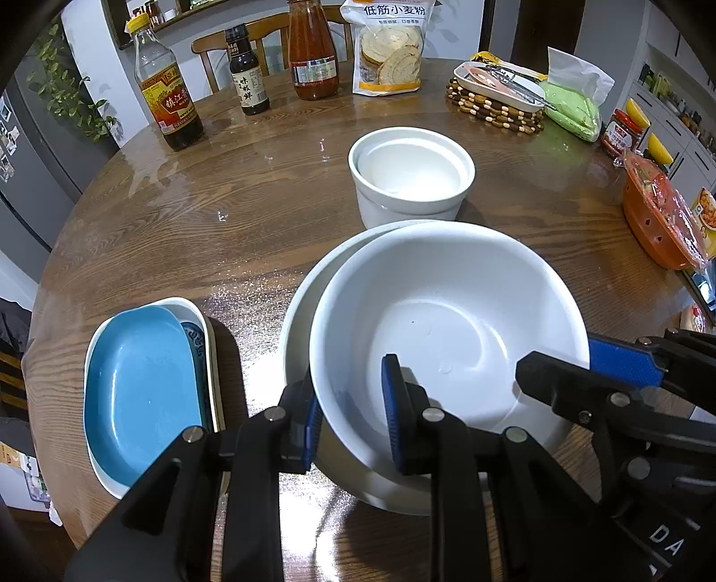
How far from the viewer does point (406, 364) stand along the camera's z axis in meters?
0.13

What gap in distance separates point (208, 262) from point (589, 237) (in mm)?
366

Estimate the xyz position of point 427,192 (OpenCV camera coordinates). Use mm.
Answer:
(51, -75, 192)

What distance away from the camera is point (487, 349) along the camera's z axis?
126 millimetres

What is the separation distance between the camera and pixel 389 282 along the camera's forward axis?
12.9 cm

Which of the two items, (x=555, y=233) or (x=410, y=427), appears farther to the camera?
(x=555, y=233)

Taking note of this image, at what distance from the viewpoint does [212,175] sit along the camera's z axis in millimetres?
266

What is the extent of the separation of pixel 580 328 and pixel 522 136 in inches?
13.13

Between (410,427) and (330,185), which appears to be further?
(330,185)

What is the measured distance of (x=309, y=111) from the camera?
0.32 meters

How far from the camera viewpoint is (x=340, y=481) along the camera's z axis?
0.08 m

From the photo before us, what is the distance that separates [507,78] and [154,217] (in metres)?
0.53

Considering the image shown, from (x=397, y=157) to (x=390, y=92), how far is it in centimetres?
24.1

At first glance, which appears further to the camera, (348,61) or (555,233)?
(348,61)

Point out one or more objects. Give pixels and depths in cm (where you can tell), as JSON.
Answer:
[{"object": "orange container", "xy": [662, 215]}, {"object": "white oval dish", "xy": [197, 314], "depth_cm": 15.5}, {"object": "blue dish", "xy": [139, 394], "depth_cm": 14.5}, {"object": "flour bag", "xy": [389, 49]}, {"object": "green pack", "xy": [573, 112]}, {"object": "utensil tray", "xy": [500, 87], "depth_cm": 28.1}]

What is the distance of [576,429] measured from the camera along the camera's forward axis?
131 millimetres

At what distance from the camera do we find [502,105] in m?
0.28

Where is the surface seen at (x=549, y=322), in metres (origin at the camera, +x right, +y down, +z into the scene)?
(0.087, 0.014, 0.103)
